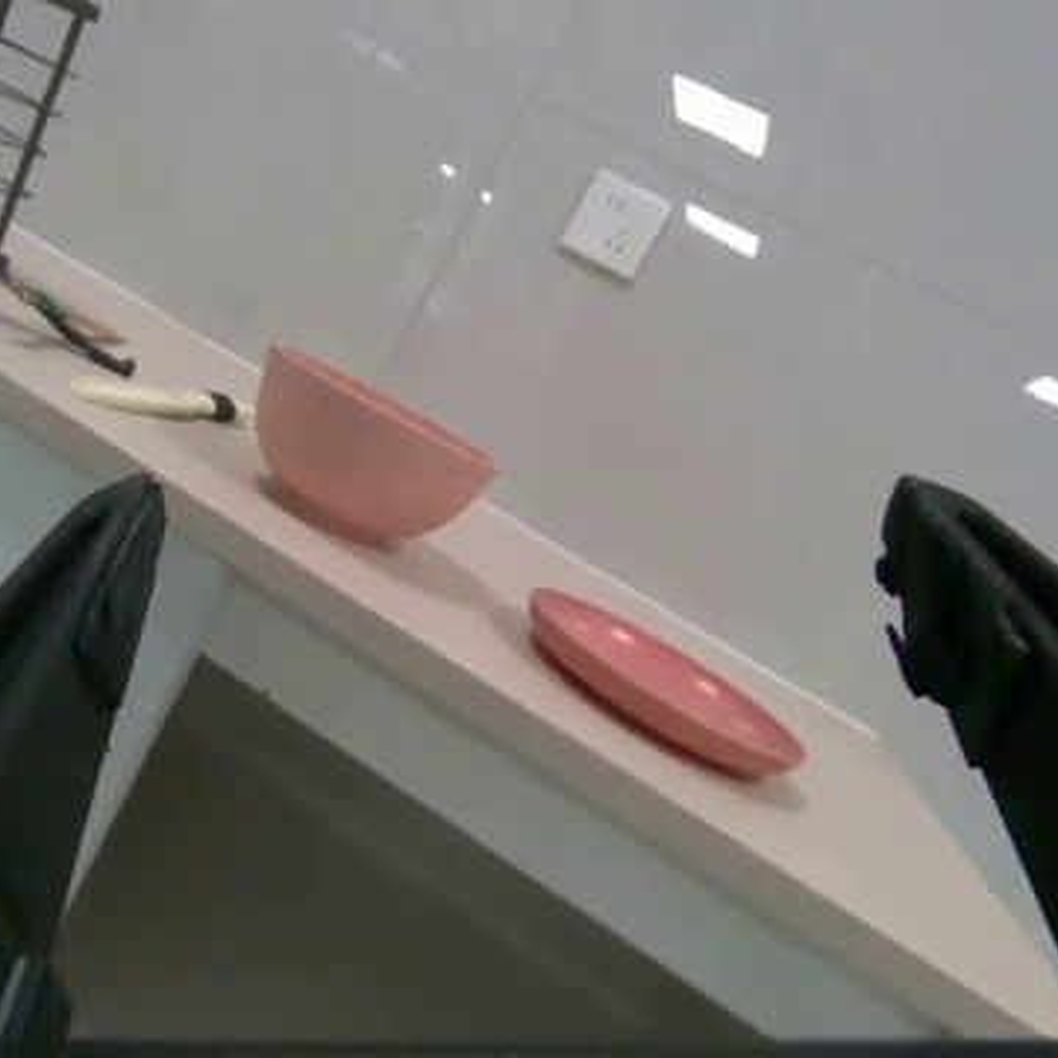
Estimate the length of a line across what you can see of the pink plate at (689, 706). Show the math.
True span ≈ 14.7 cm
Opposite edges: (530, 607), (790, 769)
Span in pixels = sqrt((790 - 530)^2 + (769 - 607)^2) = 306 px
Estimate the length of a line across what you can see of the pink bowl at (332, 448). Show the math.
True span ≈ 12.2 cm
Opposite edges: (256, 406), (454, 515)
Span in pixels = sqrt((454 - 256)^2 + (515 - 406)^2) = 226 px
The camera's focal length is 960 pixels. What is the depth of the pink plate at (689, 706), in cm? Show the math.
Distance = focal length * true span / span in pixels = 960 * 14.7 / 306 = 46.1 cm
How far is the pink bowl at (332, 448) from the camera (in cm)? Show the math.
Distance = focal length * true span / span in pixels = 960 * 12.2 / 226 = 51.8 cm
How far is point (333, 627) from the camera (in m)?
0.412
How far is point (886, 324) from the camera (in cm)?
87.6
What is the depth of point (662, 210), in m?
0.927
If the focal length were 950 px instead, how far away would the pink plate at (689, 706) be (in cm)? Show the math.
Distance = focal length * true span / span in pixels = 950 * 14.7 / 306 = 45.6 cm
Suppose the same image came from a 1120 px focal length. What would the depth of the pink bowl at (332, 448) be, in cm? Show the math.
Distance = focal length * true span / span in pixels = 1120 * 12.2 / 226 = 60.5 cm
